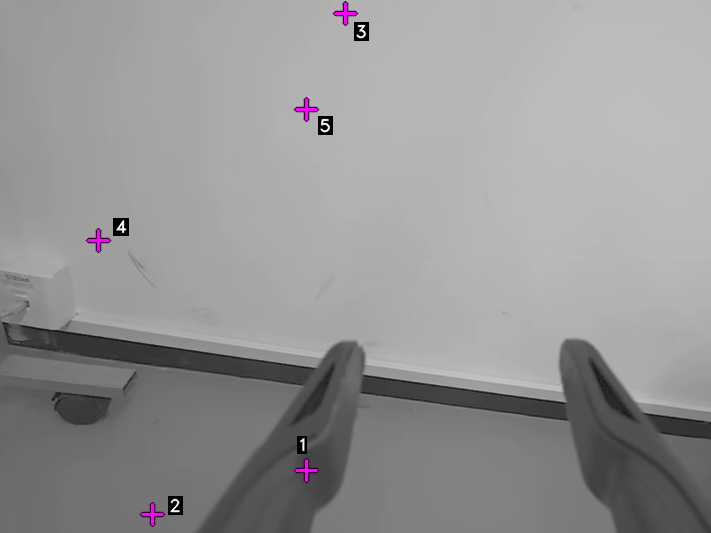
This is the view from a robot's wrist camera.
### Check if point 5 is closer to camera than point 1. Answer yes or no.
No

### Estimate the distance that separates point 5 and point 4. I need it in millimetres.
351

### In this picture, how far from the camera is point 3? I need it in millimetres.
584

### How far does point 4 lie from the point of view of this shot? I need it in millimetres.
749

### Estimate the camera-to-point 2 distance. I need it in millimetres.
596

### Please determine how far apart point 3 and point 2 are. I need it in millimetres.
622

